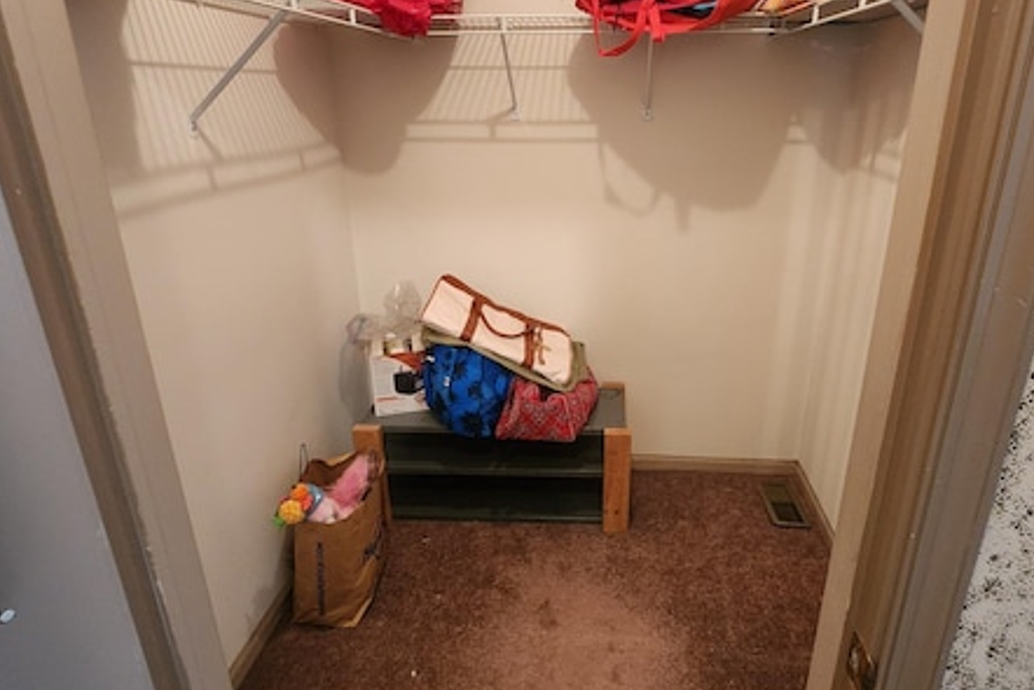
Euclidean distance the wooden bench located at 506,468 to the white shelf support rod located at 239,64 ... 1.2 meters
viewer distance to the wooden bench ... 2.0 meters
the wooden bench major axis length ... 0.8 meters
